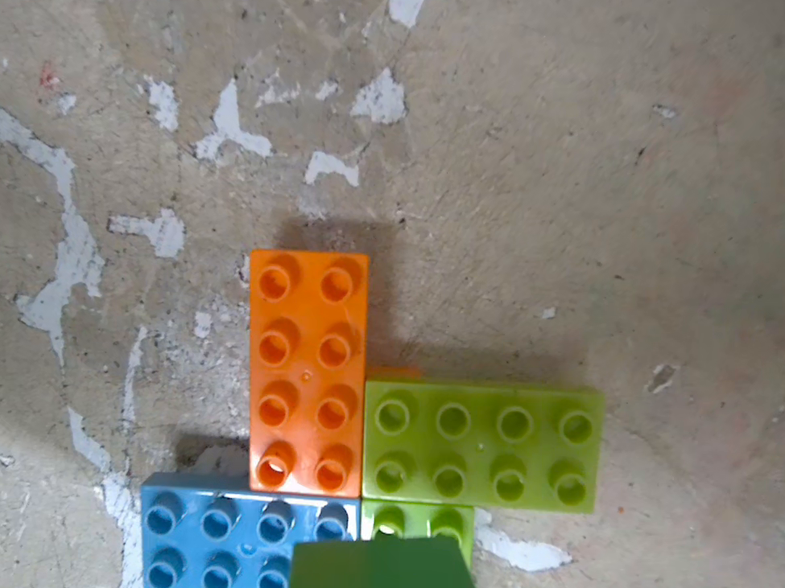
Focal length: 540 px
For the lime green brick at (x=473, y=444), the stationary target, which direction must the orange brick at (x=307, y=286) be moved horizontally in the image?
right
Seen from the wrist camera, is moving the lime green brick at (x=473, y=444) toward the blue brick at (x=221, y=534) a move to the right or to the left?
left
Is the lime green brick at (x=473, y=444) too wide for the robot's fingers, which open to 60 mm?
No.
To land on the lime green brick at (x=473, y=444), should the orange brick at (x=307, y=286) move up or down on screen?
down
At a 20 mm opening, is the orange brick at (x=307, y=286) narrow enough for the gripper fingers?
No.
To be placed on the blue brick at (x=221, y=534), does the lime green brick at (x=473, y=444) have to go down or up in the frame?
down
